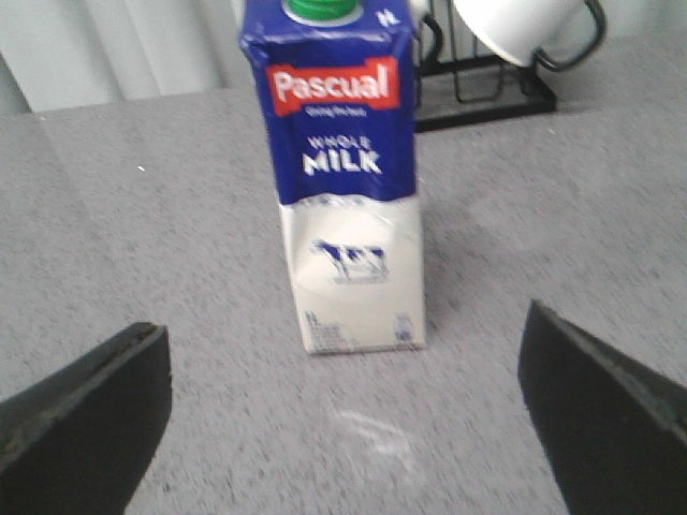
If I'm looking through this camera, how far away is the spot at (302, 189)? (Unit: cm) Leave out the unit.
25
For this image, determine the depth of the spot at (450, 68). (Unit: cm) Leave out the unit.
61
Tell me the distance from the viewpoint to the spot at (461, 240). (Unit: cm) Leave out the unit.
39
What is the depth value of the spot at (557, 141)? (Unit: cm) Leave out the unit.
48
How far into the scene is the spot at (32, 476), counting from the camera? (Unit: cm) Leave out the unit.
6
